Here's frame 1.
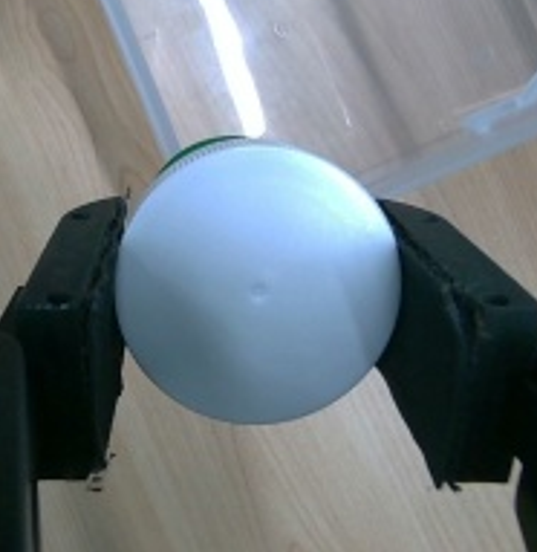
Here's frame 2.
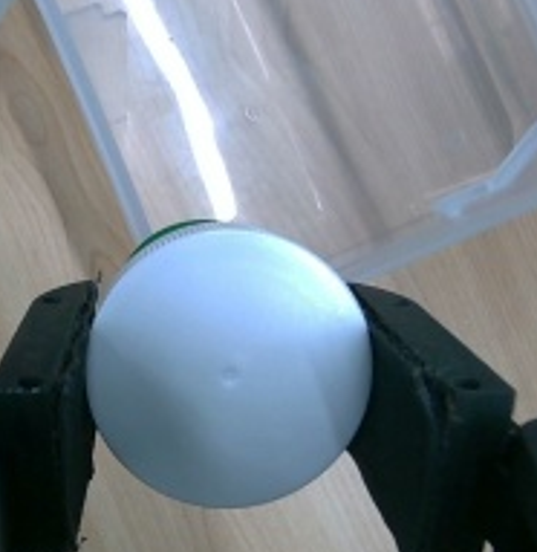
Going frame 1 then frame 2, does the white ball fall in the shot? yes
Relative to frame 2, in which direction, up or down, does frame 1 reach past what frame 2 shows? down
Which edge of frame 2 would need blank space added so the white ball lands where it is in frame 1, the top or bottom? bottom
